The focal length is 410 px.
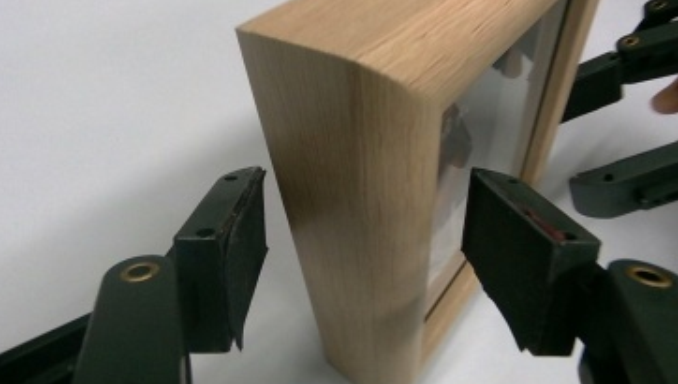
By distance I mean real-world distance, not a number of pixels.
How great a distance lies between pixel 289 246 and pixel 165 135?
0.074m

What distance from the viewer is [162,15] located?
0.694ft

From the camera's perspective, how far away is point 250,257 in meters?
0.084

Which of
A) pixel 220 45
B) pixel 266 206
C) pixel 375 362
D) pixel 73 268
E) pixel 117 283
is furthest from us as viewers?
pixel 220 45

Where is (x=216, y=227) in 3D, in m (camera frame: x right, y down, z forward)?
(-0.021, 0.006, 0.069)

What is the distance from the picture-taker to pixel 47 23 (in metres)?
0.191

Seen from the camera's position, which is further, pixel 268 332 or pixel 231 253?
pixel 268 332

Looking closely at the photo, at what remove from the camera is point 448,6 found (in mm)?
61

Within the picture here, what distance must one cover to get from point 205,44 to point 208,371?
0.518 feet

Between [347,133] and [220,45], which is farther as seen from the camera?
[220,45]

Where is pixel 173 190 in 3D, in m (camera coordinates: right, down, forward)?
(-0.068, -0.001, 0.164)

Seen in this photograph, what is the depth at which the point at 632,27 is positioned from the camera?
1.082 ft

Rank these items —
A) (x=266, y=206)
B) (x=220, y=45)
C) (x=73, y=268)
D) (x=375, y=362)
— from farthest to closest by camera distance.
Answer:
(x=220, y=45)
(x=266, y=206)
(x=73, y=268)
(x=375, y=362)

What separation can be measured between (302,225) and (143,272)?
3.1 centimetres

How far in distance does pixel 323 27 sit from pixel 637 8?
1.345ft

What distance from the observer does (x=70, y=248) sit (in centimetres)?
14.3

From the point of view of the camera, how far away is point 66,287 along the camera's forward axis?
0.448 feet

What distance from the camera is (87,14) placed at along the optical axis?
0.200 metres

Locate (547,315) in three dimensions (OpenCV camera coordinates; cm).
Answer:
(3.6, 2.1, 7.1)

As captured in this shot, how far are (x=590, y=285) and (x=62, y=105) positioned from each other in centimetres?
19.8

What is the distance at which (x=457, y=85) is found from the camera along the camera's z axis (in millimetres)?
61

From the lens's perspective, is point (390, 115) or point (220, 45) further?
point (220, 45)
